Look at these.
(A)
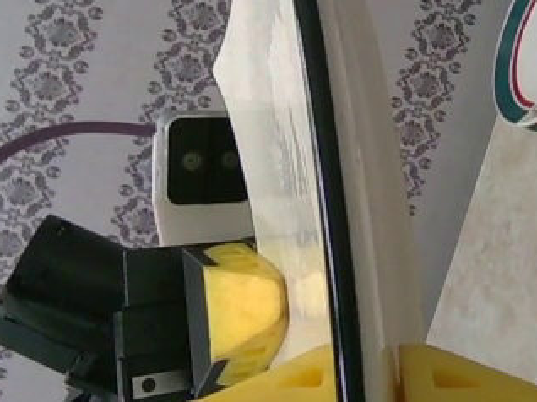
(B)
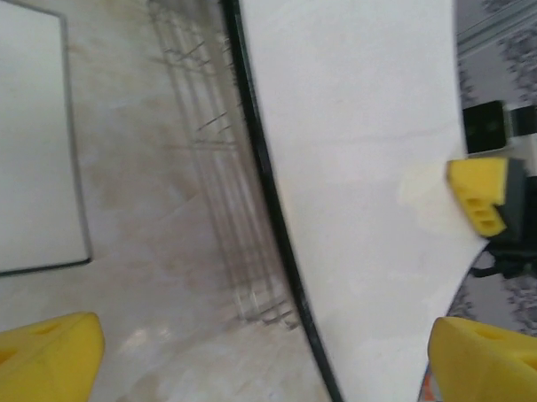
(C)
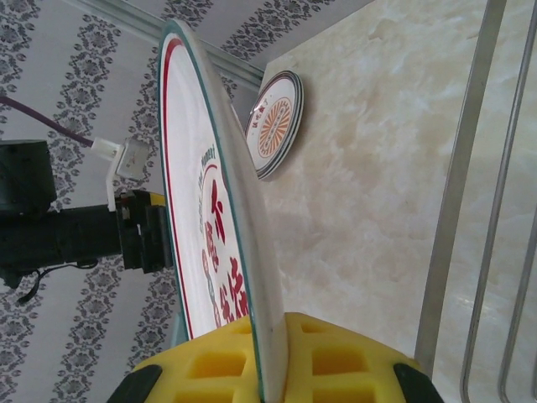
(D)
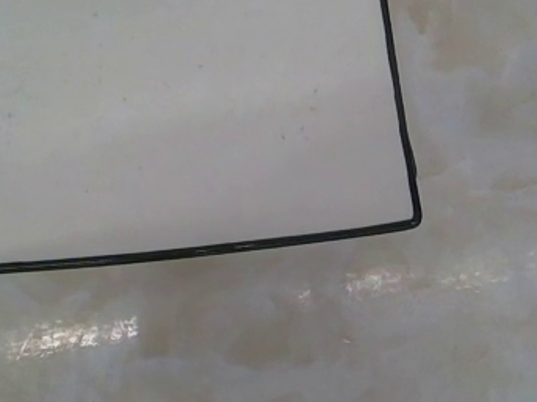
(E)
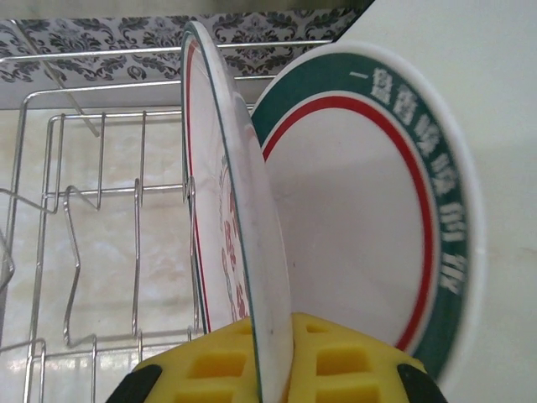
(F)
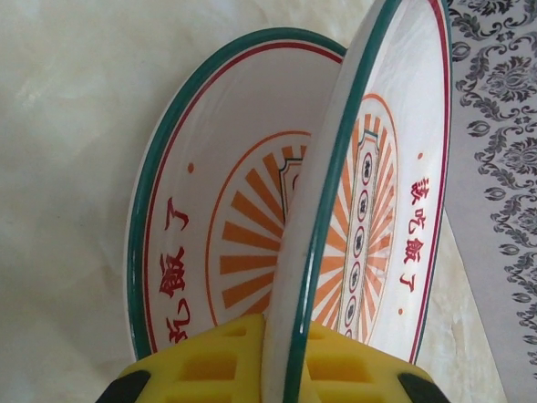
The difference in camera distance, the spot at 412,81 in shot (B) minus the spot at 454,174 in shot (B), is -4.1 centimetres.
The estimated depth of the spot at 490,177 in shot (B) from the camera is 23.1 centimetres.
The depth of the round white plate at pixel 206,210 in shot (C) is 15.9 centimetres.
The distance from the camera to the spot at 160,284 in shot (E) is 24.8 centimetres.
